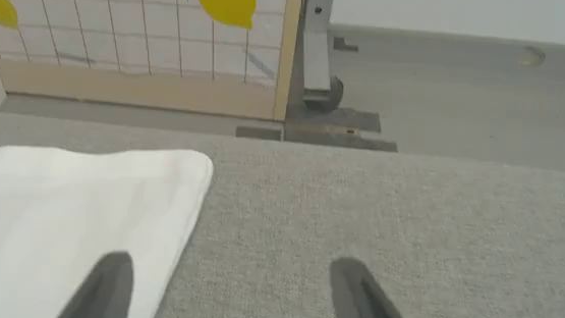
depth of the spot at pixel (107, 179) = 0.22 m
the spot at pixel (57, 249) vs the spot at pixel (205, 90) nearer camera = The spot at pixel (57, 249)
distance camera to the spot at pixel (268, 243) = 0.20 m
